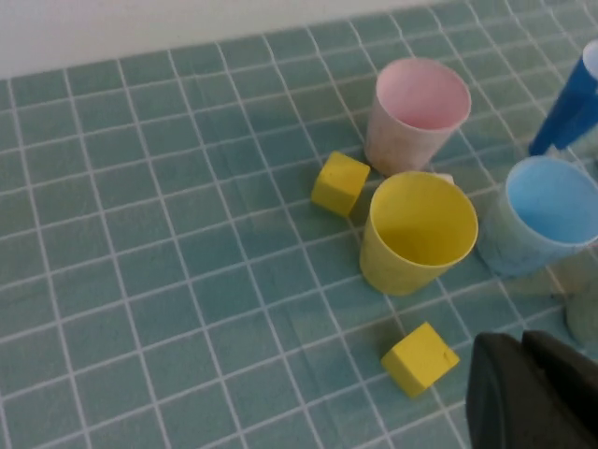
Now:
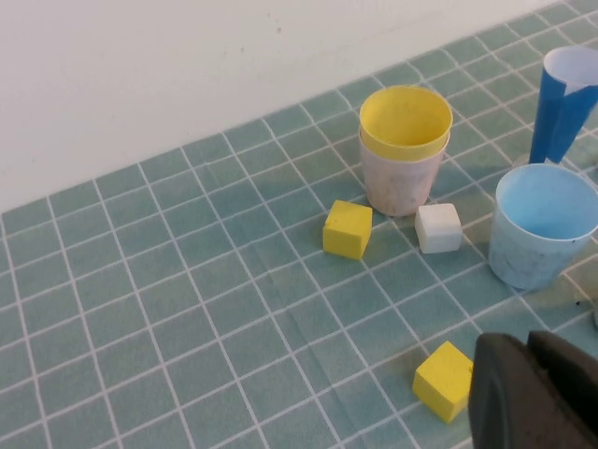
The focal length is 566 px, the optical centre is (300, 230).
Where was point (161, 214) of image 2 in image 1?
[137, 126]
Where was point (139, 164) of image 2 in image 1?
[119, 60]
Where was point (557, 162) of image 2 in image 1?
[561, 150]
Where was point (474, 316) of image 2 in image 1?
[451, 294]
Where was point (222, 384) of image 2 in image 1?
[188, 330]
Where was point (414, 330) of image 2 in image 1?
[390, 300]
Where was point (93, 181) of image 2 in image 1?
[64, 70]
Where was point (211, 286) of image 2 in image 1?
[186, 220]
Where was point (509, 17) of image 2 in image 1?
out of view
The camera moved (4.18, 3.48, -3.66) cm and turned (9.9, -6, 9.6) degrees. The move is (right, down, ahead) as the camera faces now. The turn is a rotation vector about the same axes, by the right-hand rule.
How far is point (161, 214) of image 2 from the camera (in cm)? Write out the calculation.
Same point in image 1: (137, 126)
Lens distortion: small
With the camera's turn undone = (137, 126) rotated by (-9.9, 6, -9.6) degrees = (195, 248)
Parallax in x = 195 - 161 = 34 px
Pixels from centre = 195 - 300 = -105 px
Depth = (focal length * move right - pixels from centre * move ahead) / parallax = (566 * 4.18 - (-105) * (-3.66)) / 34 = (2365.88 - 384.3) / 34 = 1981.58 / 34 = 58.3 cm
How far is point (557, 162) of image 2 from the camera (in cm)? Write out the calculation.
Same point in image 1: (561, 150)
Lens distortion: small
With the camera's turn undone = (561, 150) rotated by (-9.9, 6, -9.6) degrees = (622, 197)
Parallax in x = 622 - 557 = 65 px
Pixels from centre = 622 - 300 = 322 px
Depth = (focal length * move right - pixels from centre * move ahead) / parallax = (566 * 4.18 - 322 * (-3.66)) / 65 = (2365.88 - (-1178.52)) / 65 = 3544.4 / 65 = 54.5 cm
